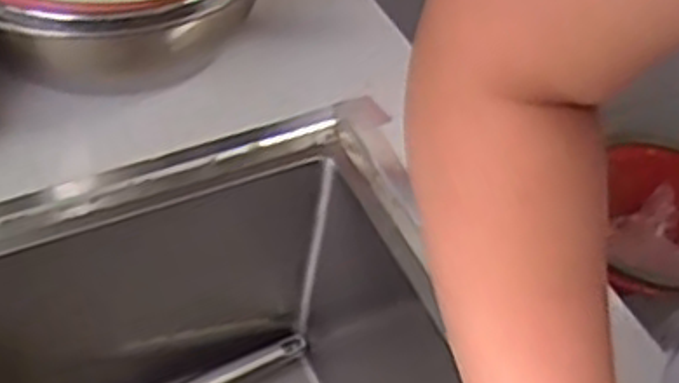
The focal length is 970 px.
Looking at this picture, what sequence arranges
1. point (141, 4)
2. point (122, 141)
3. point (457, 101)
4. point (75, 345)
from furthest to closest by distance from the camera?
point (75, 345) > point (122, 141) > point (141, 4) > point (457, 101)

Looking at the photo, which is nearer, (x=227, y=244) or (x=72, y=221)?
(x=72, y=221)

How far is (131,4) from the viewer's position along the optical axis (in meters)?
0.55

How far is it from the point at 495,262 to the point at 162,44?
0.29m

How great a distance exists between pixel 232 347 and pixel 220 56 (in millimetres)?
236

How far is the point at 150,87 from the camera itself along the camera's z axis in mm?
658

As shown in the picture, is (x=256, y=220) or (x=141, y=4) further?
(x=256, y=220)

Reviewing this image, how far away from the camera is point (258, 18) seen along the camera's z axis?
699 mm

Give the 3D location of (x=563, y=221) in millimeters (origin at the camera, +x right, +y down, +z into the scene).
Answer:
(88, 12, 409)

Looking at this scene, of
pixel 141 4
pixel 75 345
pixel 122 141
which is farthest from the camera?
pixel 75 345

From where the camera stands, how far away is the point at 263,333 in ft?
2.56

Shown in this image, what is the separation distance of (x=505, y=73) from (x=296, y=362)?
1.457 feet

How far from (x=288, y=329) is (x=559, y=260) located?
0.40 m

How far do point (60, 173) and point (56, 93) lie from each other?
0.240 feet

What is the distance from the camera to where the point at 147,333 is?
2.478 ft

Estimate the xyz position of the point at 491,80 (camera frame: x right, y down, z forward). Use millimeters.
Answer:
(56, -42, 383)

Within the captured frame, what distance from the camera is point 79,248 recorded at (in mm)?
601

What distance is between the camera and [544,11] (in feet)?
1.18

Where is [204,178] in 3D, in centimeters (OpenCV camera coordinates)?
(-8.8, -0.8, 62.5)

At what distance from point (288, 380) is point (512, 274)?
0.39 meters

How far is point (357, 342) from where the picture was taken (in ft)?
2.63

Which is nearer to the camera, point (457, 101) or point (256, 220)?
point (457, 101)

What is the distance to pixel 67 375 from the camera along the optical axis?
747 mm
